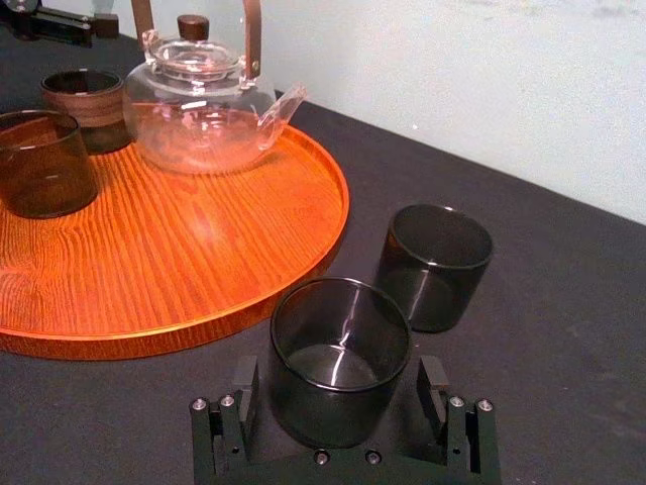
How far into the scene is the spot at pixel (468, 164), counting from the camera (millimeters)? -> 456 mm
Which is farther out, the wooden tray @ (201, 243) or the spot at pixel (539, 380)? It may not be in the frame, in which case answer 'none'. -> the wooden tray @ (201, 243)
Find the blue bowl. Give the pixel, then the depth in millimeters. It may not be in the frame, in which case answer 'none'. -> none
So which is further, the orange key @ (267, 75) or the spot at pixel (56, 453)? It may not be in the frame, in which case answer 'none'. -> none
